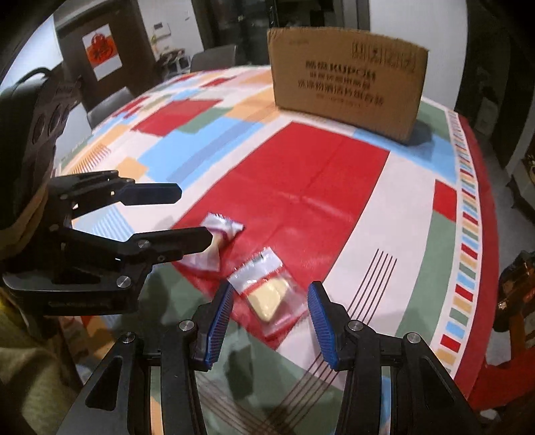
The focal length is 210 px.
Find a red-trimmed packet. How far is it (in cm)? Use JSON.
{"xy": [276, 298], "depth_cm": 14.0}
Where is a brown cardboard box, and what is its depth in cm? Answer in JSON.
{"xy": [363, 79], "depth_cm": 19.7}
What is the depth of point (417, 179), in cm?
19.8
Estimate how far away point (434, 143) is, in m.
0.24
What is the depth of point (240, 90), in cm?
43.5
